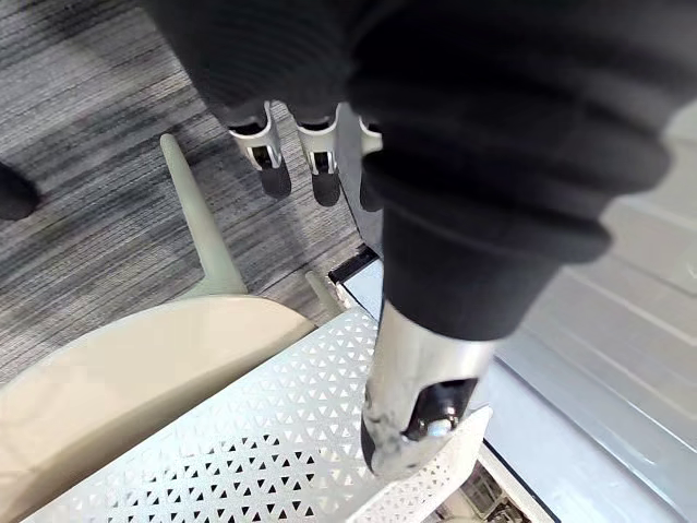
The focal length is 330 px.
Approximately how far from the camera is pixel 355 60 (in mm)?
49

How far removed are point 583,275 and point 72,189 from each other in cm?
65.8

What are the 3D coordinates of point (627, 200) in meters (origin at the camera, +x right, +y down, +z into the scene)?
(0.161, -0.035, 0.185)

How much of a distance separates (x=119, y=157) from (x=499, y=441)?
0.700 m

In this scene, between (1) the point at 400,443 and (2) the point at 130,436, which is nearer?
(1) the point at 400,443

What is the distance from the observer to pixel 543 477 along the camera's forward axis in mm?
412

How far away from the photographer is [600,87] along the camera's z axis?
0.037 m

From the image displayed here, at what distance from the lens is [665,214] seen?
172 mm

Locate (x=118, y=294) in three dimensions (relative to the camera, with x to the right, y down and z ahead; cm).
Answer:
(-41.8, 6.0, 60.7)

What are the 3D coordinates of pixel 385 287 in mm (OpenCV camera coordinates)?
(8, 6, 68)

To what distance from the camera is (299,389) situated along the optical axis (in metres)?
0.248

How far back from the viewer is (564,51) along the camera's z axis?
3.6cm

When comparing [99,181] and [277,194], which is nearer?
[277,194]

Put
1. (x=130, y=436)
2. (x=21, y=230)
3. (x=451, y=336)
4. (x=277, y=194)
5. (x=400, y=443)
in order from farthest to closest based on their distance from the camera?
1. (x=21, y=230)
2. (x=130, y=436)
3. (x=277, y=194)
4. (x=400, y=443)
5. (x=451, y=336)

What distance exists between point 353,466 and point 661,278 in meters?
0.223

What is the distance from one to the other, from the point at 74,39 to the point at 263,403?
1.715 feet

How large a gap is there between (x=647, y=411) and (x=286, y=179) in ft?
1.177

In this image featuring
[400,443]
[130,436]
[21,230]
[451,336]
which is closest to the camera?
[451,336]

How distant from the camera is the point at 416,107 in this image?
4.4 centimetres

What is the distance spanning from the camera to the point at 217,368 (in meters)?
0.252

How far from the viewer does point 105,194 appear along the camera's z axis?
0.527 metres

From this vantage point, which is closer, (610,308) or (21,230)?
(610,308)

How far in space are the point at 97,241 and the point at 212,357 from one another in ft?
1.465
